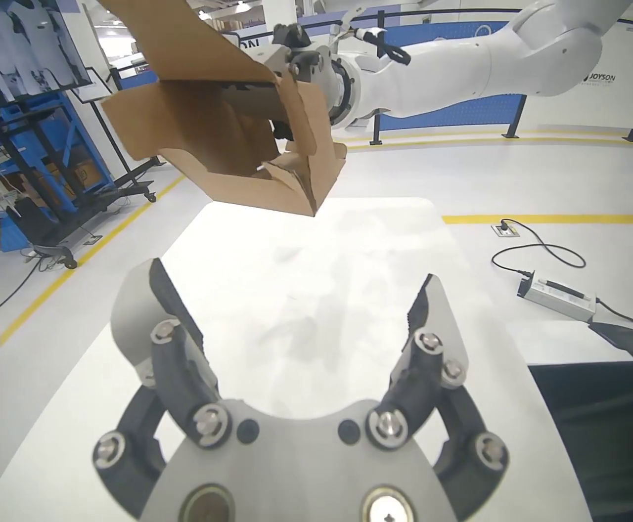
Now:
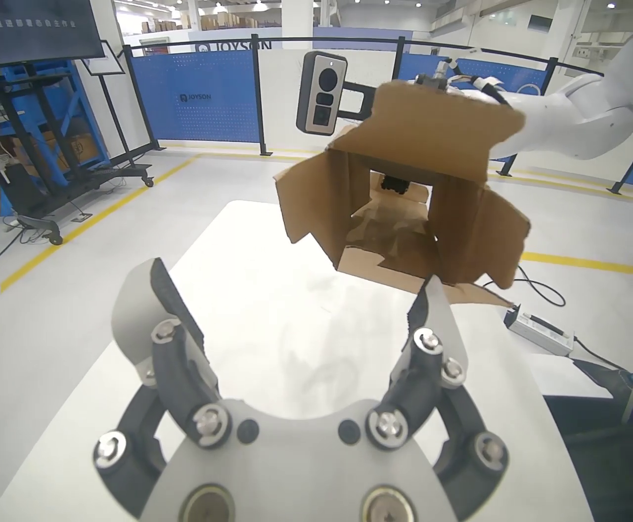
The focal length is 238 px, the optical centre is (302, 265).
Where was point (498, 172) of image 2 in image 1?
[504, 135]
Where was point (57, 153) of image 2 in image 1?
[63, 183]
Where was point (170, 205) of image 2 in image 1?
[173, 217]
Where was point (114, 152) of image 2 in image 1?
[117, 174]
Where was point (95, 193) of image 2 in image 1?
[103, 215]
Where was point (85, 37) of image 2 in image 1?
[69, 68]
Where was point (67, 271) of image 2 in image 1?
[83, 292]
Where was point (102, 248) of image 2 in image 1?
[113, 267]
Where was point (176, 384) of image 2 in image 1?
on the gripper
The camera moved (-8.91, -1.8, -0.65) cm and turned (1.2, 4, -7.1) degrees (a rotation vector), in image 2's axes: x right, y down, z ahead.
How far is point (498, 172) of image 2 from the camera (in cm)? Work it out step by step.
In image 1: (504, 135)
Lens distortion: too large to triangulate
Depth by eye ≈ 273.0 cm
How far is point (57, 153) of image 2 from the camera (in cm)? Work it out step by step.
In image 1: (63, 183)
Lens distortion: too large to triangulate
Depth by eye ≈ 192.8 cm
